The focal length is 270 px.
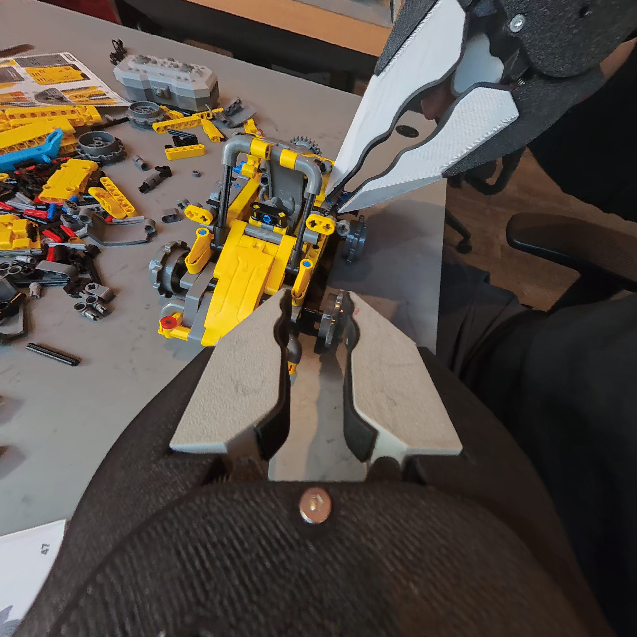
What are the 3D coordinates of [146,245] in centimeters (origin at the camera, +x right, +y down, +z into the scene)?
(-13.9, -5.9, 21.5)

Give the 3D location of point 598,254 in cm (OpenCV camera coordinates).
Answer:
(36.5, -8.3, 34.9)

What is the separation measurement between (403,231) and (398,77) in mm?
144

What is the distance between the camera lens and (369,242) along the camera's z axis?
25.4cm

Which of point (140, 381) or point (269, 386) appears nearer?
point (269, 386)

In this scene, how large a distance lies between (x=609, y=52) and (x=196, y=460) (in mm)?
215

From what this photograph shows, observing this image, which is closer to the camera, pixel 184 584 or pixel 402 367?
pixel 184 584

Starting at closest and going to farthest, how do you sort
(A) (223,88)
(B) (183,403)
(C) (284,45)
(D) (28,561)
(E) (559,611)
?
(E) (559,611), (B) (183,403), (D) (28,561), (A) (223,88), (C) (284,45)

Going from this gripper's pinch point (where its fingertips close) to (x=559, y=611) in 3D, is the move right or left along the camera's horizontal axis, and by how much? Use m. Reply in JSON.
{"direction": "right", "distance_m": 0.036}

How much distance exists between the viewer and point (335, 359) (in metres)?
0.186

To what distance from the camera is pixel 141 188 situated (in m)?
0.242

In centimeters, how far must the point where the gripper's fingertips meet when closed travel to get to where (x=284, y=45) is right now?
50.1

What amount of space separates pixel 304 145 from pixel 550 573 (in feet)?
1.071

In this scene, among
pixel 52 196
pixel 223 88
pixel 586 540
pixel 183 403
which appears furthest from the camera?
pixel 223 88

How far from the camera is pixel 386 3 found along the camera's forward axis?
1.421 feet

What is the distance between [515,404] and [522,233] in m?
0.280

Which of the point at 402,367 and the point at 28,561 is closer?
the point at 402,367

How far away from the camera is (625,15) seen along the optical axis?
107mm

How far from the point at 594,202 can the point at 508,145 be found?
200 millimetres

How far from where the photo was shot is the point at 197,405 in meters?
0.073

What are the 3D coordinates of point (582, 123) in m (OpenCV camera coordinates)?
(0.197, -0.145, 0.199)

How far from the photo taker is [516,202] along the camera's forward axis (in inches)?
63.46

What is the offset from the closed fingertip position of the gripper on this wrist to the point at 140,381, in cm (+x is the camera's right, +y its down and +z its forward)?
(-10.7, 5.3, 0.9)

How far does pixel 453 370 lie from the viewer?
281 millimetres

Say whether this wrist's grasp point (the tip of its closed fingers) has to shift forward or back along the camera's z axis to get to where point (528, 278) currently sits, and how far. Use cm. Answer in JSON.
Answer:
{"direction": "forward", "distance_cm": 111.3}

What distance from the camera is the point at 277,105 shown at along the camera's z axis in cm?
37.5

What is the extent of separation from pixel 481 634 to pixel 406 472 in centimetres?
2.8
